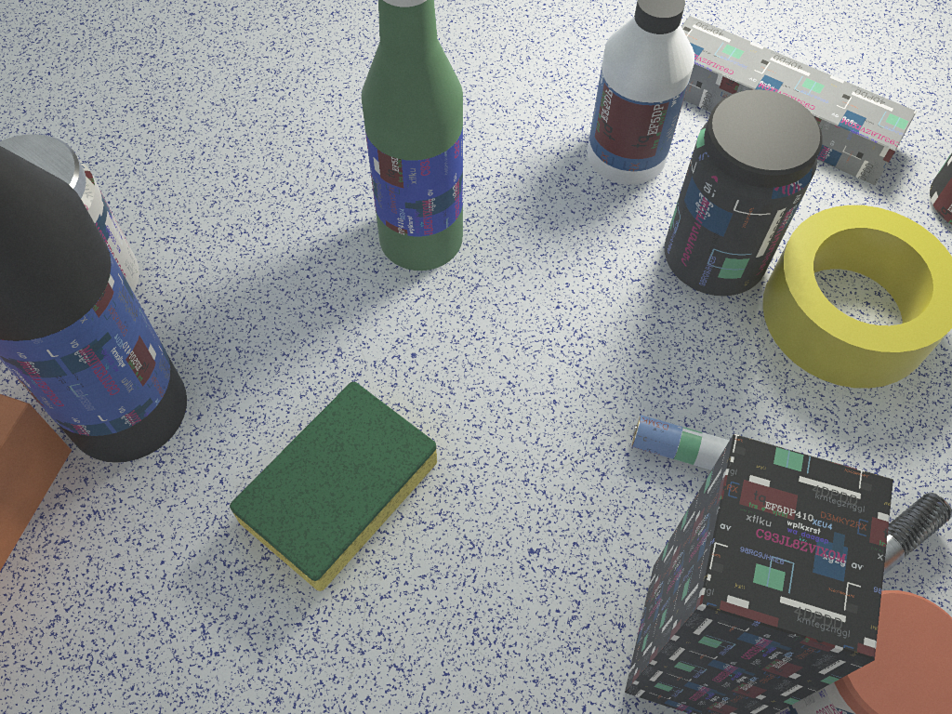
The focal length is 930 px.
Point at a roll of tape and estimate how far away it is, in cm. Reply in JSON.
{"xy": [878, 258], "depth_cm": 63.9}
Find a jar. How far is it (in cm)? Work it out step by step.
Position in the image: (741, 191)
Endpoints: (690, 287), (785, 95)
Span in pixels = √((785 − 690)² + (287 − 95)²) = 214 px
Actual span ≈ 13.9 cm
Distance = focal length × actual span / span in pixels = 930 × 13.9 / 214 = 60.4 cm
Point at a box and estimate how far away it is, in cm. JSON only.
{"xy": [834, 102], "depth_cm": 68.6}
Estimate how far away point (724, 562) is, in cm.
36.2
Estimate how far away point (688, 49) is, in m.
0.61
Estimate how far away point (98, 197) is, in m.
0.57
